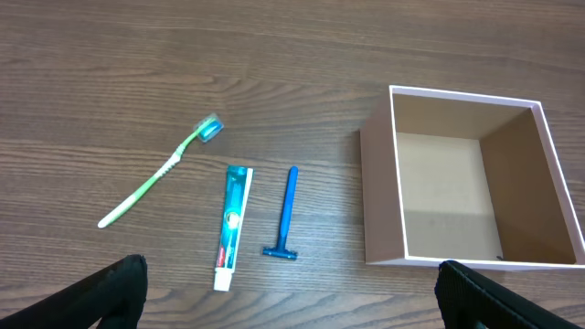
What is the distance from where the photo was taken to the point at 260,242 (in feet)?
1.15

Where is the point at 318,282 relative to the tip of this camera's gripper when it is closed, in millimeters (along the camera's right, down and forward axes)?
(30, 102, 247)

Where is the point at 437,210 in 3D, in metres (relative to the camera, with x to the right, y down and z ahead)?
(0.190, 0.060, 0.391)

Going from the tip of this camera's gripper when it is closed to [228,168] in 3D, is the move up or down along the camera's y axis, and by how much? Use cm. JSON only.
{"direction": "up", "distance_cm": 3.0}

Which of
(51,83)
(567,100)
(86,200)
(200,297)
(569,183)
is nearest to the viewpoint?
(200,297)

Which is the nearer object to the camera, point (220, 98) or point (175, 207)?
point (175, 207)

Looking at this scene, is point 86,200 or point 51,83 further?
point 51,83

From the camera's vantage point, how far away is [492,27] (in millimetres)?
532

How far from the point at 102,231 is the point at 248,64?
292 millimetres

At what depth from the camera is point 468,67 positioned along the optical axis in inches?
19.33

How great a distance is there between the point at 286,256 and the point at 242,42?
1.062 ft

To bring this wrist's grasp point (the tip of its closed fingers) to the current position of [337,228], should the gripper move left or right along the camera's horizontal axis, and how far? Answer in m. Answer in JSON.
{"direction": "right", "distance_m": 0.056}

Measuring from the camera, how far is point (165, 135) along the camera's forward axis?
0.39 metres

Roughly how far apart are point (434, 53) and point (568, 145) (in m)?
0.25

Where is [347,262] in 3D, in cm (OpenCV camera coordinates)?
(6.5, 11.6, 35.5)

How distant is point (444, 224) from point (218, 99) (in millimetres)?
348

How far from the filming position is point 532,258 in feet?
1.10

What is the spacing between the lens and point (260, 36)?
0.47 meters

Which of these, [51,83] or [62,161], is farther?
[51,83]

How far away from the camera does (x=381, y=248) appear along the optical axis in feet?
1.03

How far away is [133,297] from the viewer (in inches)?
3.45

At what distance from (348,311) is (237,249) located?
144 millimetres

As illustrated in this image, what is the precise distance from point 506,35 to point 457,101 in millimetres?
309

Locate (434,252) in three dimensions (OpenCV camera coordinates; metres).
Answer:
(0.177, 0.110, 0.370)

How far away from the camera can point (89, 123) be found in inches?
14.96

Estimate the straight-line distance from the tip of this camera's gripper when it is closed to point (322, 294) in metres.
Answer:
0.27

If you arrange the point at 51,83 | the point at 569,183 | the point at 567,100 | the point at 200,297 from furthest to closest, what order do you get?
1. the point at 567,100
2. the point at 569,183
3. the point at 51,83
4. the point at 200,297
